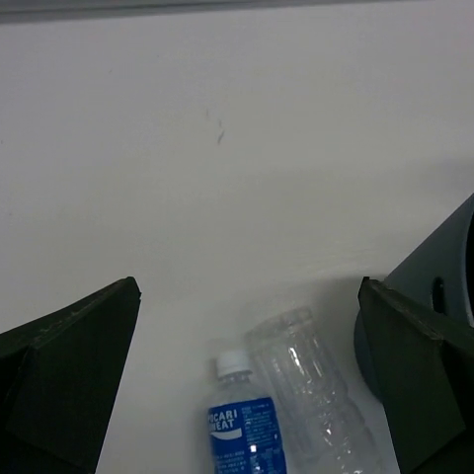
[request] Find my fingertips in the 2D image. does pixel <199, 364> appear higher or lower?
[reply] Pixel <199, 364> is lower in the 2D image.
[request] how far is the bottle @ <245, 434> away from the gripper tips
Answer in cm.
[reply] That's about 22.1 cm.
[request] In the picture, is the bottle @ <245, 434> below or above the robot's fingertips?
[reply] In the picture, the bottle @ <245, 434> is below the robot's fingertips.
